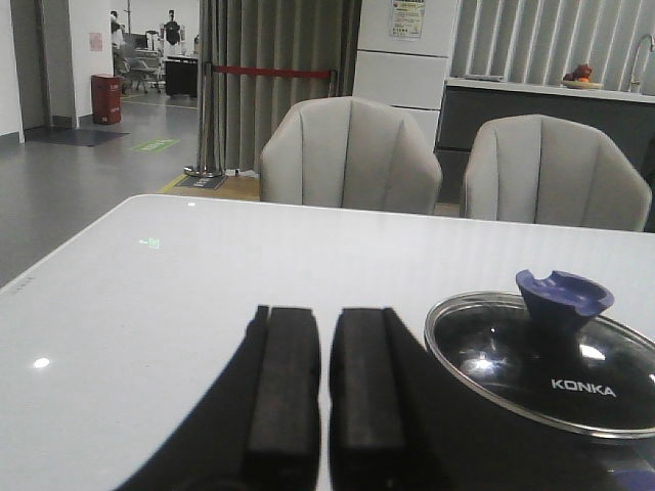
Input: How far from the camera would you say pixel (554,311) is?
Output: 32.5 centimetres
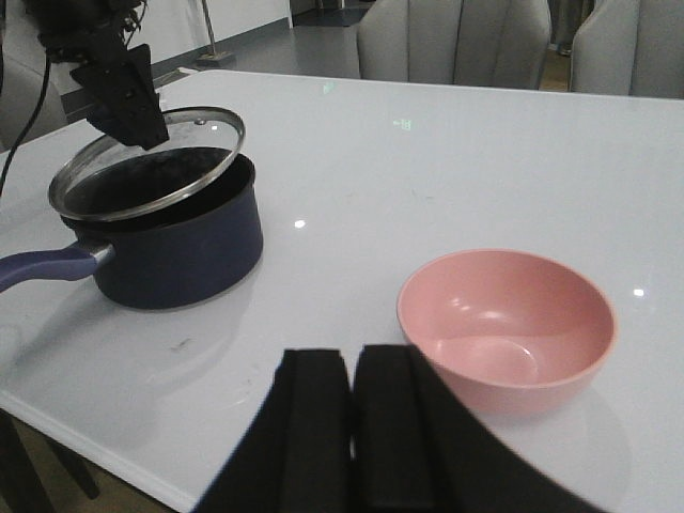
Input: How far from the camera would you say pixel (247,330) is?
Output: 43.0 centimetres
